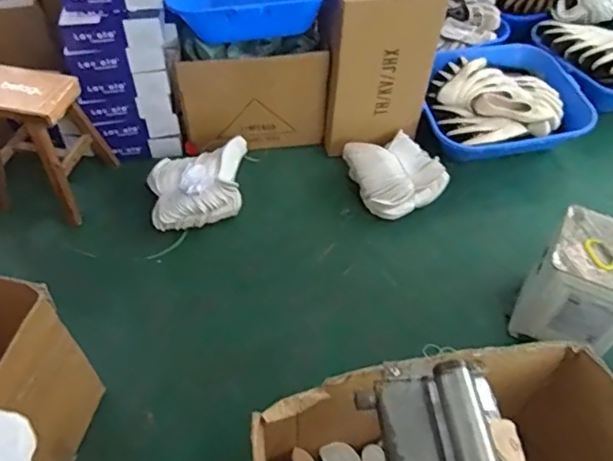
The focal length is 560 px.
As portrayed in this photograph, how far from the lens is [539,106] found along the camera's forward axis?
6.518ft

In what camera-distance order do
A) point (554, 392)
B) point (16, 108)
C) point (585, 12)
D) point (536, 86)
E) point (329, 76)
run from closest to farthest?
point (554, 392), point (16, 108), point (329, 76), point (536, 86), point (585, 12)

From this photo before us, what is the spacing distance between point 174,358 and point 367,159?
0.897 m

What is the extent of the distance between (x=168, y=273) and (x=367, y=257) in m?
0.647

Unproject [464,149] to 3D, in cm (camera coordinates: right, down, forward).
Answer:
(55.7, -29.0, 201.1)

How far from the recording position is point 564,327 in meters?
1.482

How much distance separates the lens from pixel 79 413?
135.0 cm

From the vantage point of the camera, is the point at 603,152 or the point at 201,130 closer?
the point at 201,130

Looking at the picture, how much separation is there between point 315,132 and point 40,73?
3.105 feet

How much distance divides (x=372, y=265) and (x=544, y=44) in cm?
127.3

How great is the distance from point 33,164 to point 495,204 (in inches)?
63.17

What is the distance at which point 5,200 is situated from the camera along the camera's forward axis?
6.040ft

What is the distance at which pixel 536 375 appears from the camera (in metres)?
1.138

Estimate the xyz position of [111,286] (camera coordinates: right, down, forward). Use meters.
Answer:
(-0.636, 0.183, 1.785)

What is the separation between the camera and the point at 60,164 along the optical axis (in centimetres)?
173.2

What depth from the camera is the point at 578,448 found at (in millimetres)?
1179

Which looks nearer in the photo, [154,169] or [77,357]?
[77,357]

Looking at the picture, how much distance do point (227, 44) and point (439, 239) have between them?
937mm

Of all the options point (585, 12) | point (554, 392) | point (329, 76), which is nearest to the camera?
point (554, 392)

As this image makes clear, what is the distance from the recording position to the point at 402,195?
1.823 m

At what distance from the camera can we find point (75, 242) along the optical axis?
1.839m

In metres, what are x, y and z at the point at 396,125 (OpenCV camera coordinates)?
(0.318, -0.373, 1.987)

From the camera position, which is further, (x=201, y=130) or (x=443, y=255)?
(x=201, y=130)
